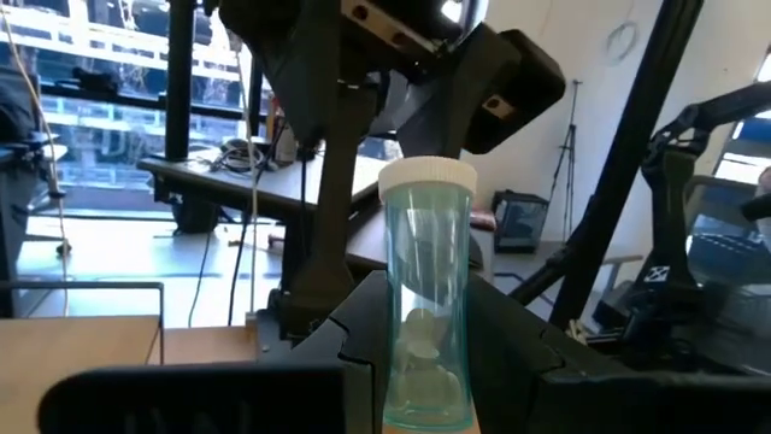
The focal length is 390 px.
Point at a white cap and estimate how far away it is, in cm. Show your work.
Position in the image: (416, 169)
Endpoints: (378, 177), (476, 175)
Size in the image = sqrt((476 - 378)**2 + (177 - 175)**2) = 98 px
Physical size ~ 2.7 cm
Depth = focal length * physical size / size in the image = 390 * 2.7 / 98 = 10.7 cm
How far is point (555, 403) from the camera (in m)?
0.049
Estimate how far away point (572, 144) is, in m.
2.415
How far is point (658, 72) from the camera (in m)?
0.363
